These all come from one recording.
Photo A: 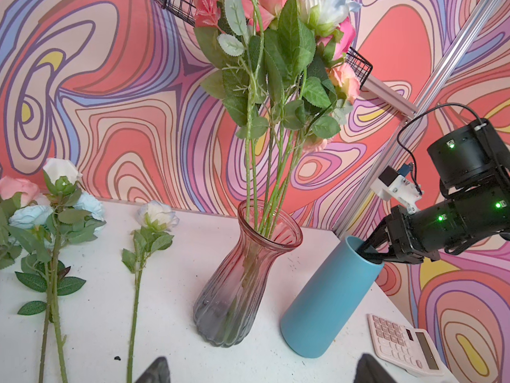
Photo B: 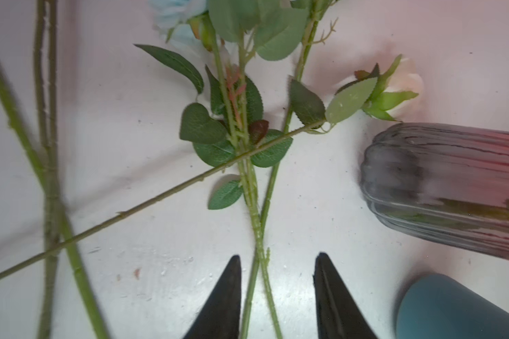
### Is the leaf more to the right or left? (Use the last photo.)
Right

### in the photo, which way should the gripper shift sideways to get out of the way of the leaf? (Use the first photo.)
Right

